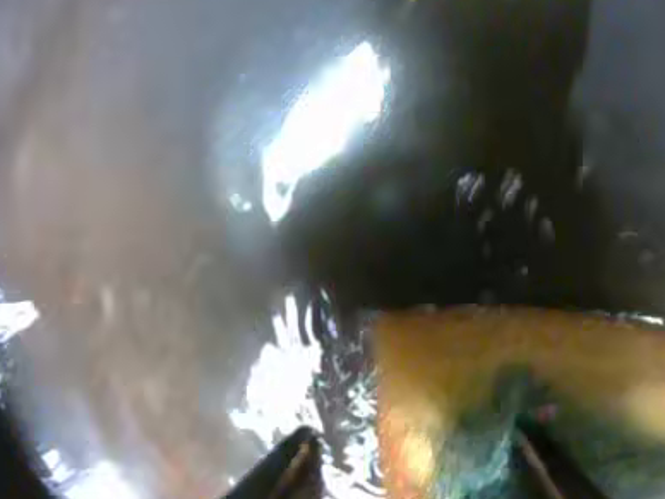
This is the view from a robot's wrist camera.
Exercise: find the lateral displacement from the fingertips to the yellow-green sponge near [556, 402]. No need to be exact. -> 2 centimetres right, roughly.
